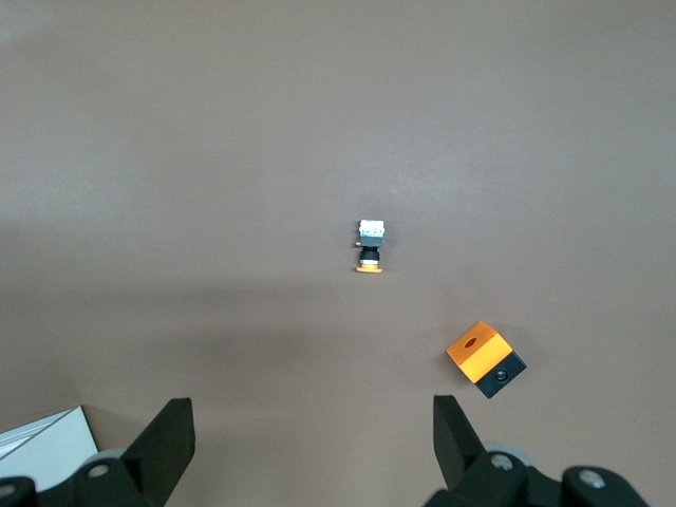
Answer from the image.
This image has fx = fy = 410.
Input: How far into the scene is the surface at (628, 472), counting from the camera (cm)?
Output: The depth is 65 cm.
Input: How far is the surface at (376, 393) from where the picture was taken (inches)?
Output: Roughly 25 in.
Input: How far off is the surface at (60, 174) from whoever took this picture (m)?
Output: 0.62 m or so.
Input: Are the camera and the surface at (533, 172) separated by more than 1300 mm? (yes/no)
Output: no
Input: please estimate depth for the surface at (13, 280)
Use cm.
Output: 63 cm or so.
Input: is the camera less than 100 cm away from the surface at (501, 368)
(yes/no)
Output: yes
